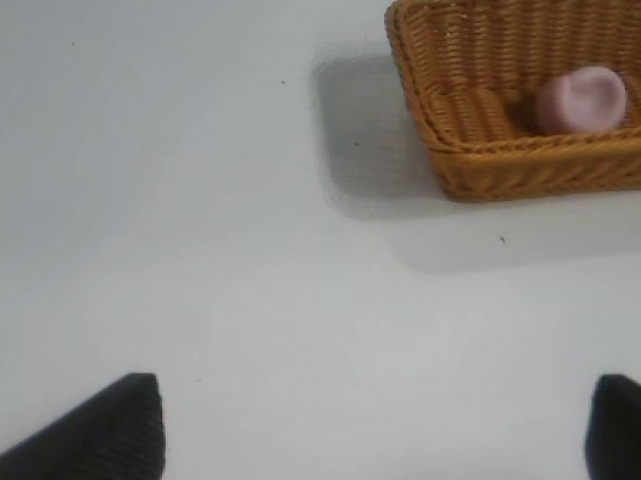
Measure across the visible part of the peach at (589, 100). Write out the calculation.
Real size: about 6.4 cm
Opposite edges: (535, 100), (626, 100)
Size in the image = 626 - 535 = 91 px
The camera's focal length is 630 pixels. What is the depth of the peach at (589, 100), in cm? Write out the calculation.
Depth = focal length * real size / size in the image = 630 * 6.4 / 91 = 44.3 cm
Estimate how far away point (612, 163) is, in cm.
40.4
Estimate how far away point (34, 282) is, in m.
0.40
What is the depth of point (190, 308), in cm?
38.7
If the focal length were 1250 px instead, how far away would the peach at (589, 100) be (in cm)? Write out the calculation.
Depth = focal length * real size / size in the image = 1250 * 6.4 / 91 = 87.9 cm
